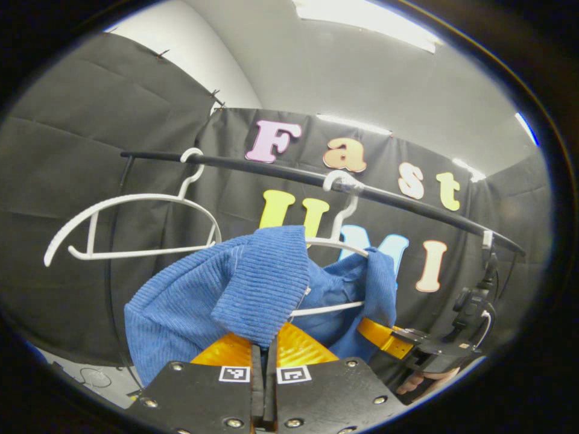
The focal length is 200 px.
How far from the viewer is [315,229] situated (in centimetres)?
94.5

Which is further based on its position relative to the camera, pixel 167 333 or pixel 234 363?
pixel 167 333

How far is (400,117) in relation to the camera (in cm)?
220.9

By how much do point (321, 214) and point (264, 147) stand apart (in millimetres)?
554

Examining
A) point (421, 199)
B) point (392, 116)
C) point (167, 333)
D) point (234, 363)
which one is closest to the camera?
point (234, 363)

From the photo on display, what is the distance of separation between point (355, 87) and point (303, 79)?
0.777m

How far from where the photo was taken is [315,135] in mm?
1043

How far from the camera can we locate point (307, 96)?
8.455 feet

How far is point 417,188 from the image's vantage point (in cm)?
91.5

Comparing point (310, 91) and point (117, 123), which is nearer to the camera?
point (117, 123)

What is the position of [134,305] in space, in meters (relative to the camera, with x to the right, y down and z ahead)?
(-0.130, 0.088, 0.108)

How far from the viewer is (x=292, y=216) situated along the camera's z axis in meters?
0.981

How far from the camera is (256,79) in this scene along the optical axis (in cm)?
237.1

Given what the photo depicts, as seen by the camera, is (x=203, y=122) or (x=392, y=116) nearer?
(x=203, y=122)

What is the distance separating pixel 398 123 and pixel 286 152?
2.597m

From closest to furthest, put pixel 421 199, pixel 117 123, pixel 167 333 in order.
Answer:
pixel 167 333, pixel 117 123, pixel 421 199

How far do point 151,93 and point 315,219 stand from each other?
1.195 metres

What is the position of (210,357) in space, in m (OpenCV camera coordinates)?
(-0.037, 0.084, 0.068)

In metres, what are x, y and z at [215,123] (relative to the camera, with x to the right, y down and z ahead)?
(-0.493, -0.751, 1.131)

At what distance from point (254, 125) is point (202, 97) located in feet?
1.602

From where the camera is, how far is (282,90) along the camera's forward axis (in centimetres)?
255.9

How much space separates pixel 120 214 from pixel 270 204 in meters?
0.772

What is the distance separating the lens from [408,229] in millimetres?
870
